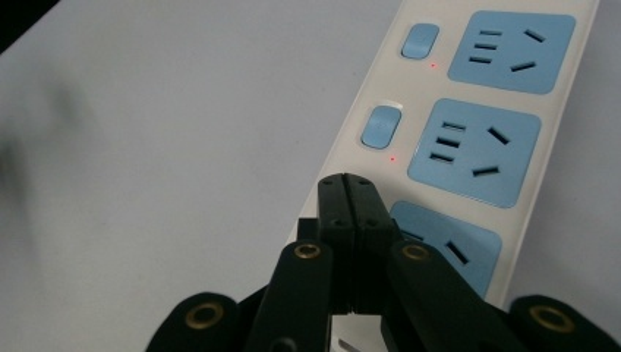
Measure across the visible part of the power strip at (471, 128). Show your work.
Physical size ≈ 7.0 cm
Endpoints: (358, 92), (549, 153)
Size in the image = √((549 − 358)² + (153 − 92)²) = 201 px
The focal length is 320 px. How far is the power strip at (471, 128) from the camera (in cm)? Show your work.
Distance from the camera = focal length × physical size / size in the image = 320 × 7.0 / 201 = 11.1 cm
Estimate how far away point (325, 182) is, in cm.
9.5
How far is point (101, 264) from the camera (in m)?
0.188
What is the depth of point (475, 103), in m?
0.112
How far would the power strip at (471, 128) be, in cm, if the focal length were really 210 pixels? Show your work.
Distance from the camera = focal length × physical size / size in the image = 210 × 7.0 / 201 = 7.3 cm
